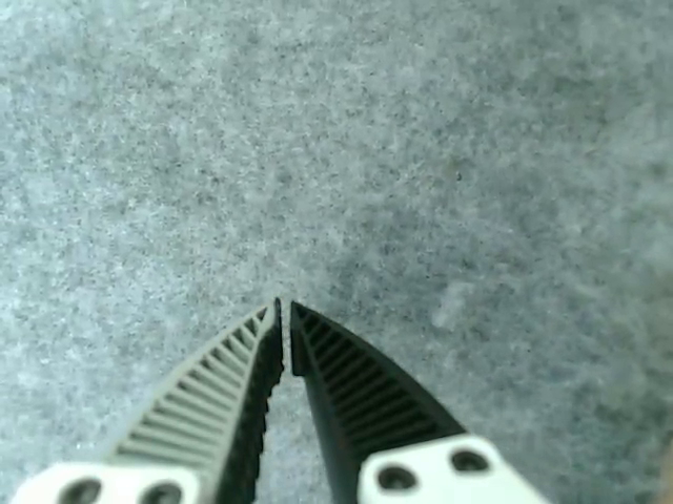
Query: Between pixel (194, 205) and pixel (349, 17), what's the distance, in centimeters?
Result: 7.7 cm
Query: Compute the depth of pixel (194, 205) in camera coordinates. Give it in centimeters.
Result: 15.4 cm
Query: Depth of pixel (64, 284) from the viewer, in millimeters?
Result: 157 mm
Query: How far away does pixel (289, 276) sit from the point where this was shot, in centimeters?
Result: 15.2 cm
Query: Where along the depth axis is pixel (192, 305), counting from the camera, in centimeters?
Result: 15.5 cm
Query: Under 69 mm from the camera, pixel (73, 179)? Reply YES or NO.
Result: NO
